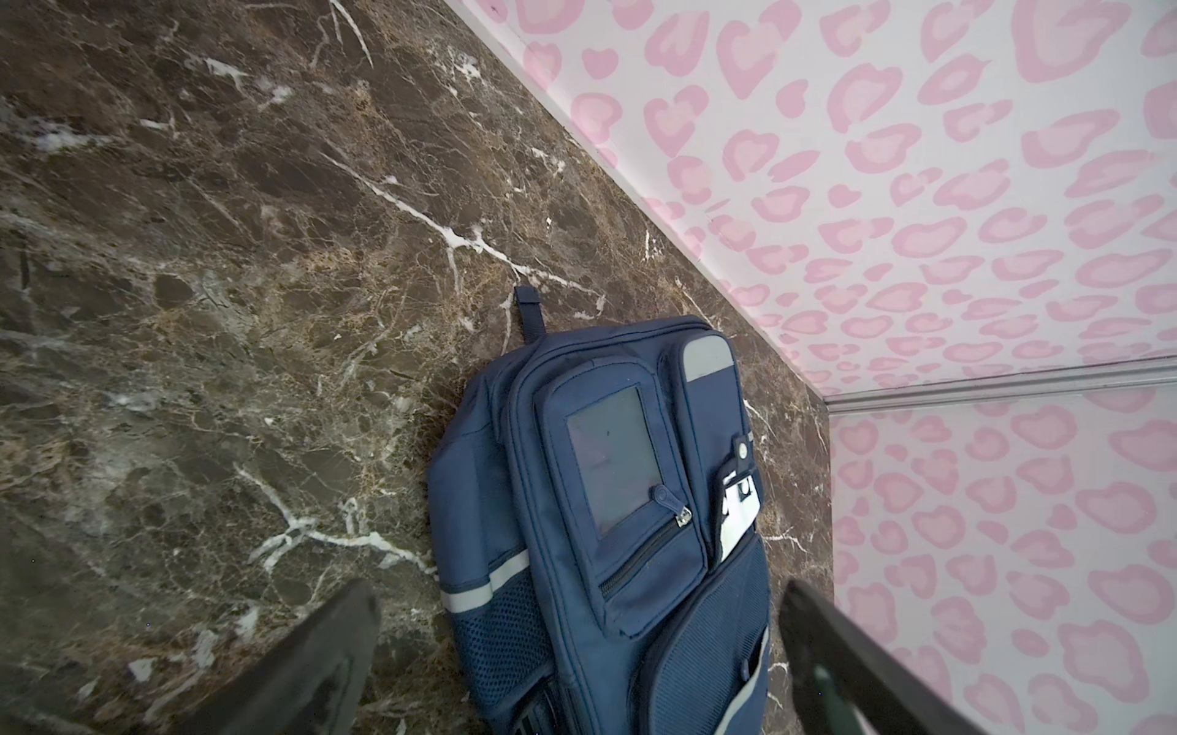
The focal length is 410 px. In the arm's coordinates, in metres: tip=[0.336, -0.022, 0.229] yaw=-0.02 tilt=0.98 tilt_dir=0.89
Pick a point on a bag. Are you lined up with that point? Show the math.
Bag: pixel (605, 509)
Where the gripper would land if it went straight down: (328, 528)
Error right in the image: about 0.150 m
Error up in the image: about 0.006 m
Image right, in the arm's axes = (cos(yaw), sin(yaw)) = (cos(-0.02), sin(-0.02)) = (1.000, -0.020)
Image up, in the arm's axes = (-sin(yaw), cos(yaw)) = (0.020, 1.000)
Move = error right * image right + error up * image up = 0.150 * (1.000, -0.020) + 0.006 * (0.020, 1.000) = (0.150, 0.003) m
Target = tip + move = (0.336, -0.022) + (0.150, 0.003) = (0.486, -0.019) m
Length of the move = sqrt(0.150^2 + 0.003^2) = 0.150 m
Lined up (within 0.02 m)? 0.150 >= 0.02, so no
